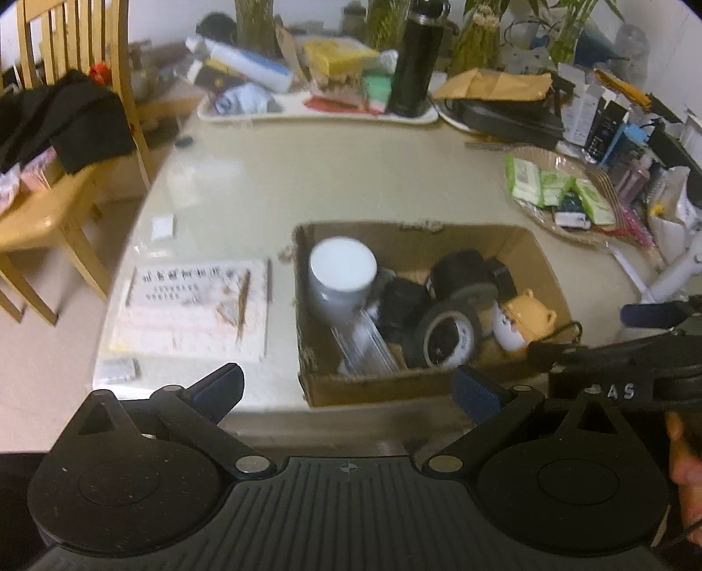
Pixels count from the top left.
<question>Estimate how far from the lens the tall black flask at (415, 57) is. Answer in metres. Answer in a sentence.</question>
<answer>The picture puts the tall black flask at (415, 57) at a depth of 0.418 meters.</answer>
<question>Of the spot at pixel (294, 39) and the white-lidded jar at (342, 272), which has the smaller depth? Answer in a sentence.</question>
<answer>When the spot at pixel (294, 39) and the white-lidded jar at (342, 272) are compared by distance to the camera, the closer is the white-lidded jar at (342, 272).</answer>
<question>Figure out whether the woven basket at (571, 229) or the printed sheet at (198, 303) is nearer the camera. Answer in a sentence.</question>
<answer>In this photo, of the printed sheet at (198, 303) and the woven basket at (571, 229), the one closer to the camera is the printed sheet.</answer>
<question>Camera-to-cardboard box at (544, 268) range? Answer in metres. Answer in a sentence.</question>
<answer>Seen from the camera, the cardboard box at (544, 268) lies at a depth of 0.267 meters.</answer>
